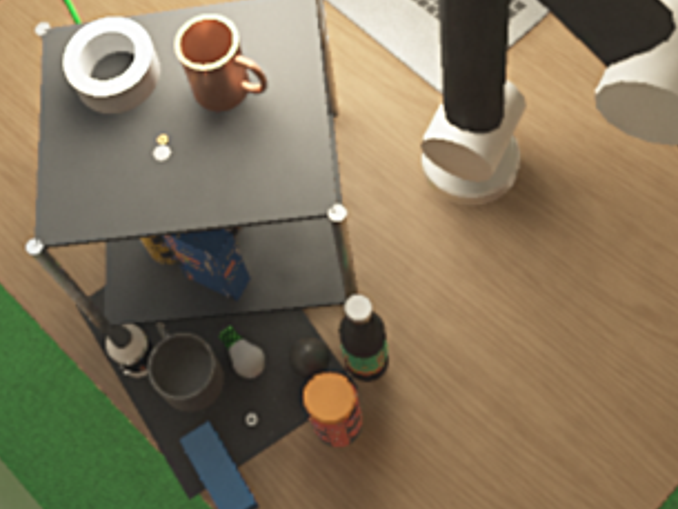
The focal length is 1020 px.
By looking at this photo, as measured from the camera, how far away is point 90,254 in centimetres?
154.0

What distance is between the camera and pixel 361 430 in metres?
1.410

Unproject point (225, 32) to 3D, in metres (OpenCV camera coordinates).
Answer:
(-0.134, -0.264, 1.199)

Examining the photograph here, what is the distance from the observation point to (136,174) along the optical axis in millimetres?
1221

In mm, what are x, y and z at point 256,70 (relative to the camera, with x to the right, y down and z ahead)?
(-94, -212, 1170)

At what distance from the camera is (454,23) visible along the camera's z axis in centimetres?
116.5

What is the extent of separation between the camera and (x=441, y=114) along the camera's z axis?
1.417m

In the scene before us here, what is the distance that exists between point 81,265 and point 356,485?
20.62 inches

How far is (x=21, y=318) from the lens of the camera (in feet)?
8.227

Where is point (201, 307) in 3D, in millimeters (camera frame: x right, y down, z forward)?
(-200, 78, 1484)

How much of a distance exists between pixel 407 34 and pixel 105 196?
0.635 m

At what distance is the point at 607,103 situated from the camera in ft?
3.495

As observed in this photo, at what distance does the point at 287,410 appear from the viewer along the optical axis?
1.432m

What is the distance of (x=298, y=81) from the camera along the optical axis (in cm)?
125.3
